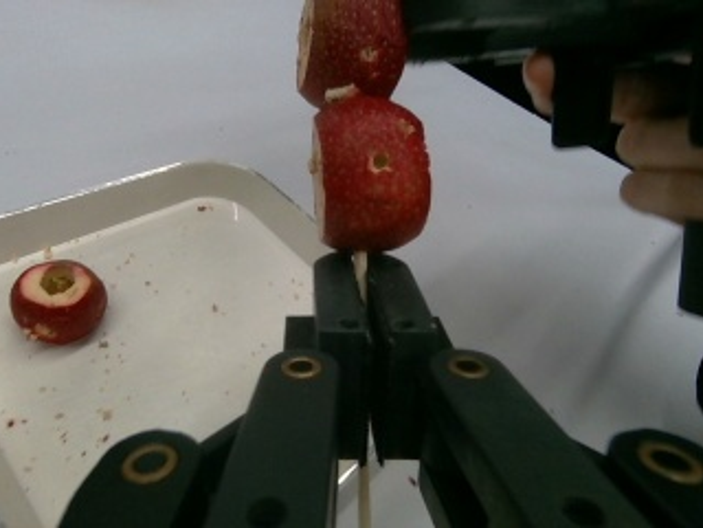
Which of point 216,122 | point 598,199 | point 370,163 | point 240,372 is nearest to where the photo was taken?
point 370,163

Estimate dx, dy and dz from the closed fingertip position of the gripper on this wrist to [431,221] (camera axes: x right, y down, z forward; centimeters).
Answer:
(4.7, -3.3, 17.0)

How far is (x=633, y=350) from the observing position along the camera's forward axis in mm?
257

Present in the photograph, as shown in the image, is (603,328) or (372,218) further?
(603,328)

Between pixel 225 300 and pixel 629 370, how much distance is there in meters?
0.197

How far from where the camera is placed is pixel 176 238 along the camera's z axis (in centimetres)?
20.7

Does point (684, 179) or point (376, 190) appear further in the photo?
point (684, 179)

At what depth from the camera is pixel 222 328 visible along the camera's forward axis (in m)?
0.181

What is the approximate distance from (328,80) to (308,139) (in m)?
0.224

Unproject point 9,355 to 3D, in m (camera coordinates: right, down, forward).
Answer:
(-0.113, 0.030, 0.147)

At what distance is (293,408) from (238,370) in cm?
11.7

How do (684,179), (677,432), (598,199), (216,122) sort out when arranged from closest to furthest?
(684,179) < (677,432) < (216,122) < (598,199)

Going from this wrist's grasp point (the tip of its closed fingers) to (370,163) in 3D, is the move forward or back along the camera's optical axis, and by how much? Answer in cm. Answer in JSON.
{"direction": "back", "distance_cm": 3.4}

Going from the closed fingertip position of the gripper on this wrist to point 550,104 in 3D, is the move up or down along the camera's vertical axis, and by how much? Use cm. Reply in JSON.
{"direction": "up", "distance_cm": 5.8}

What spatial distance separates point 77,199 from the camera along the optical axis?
18.4cm

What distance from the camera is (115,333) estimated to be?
0.541 ft

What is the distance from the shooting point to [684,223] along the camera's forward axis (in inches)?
6.09

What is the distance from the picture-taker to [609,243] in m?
0.329

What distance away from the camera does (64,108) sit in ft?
0.822

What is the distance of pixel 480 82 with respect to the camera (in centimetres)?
48.5

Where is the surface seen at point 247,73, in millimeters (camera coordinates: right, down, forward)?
(-78, -141, 347)

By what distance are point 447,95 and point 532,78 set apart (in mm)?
293

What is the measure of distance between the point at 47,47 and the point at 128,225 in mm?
178

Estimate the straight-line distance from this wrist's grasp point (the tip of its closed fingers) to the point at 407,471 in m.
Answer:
0.088

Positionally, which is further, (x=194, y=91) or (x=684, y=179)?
(x=194, y=91)

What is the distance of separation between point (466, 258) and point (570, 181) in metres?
0.161

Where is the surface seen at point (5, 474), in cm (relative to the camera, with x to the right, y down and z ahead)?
(-9.6, 5.8, 12.3)
